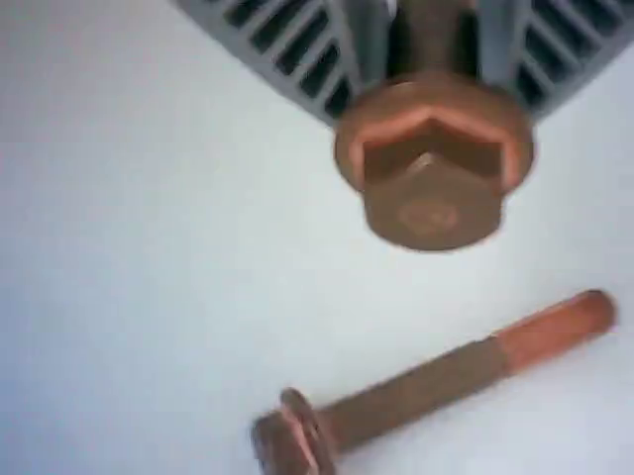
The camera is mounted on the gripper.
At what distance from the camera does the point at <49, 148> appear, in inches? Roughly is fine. 8 inches.
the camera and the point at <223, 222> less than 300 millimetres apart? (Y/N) Y.
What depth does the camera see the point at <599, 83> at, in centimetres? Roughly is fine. 18 centimetres.
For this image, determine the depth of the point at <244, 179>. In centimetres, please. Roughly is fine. 20 centimetres.
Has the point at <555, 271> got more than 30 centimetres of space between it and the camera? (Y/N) N.
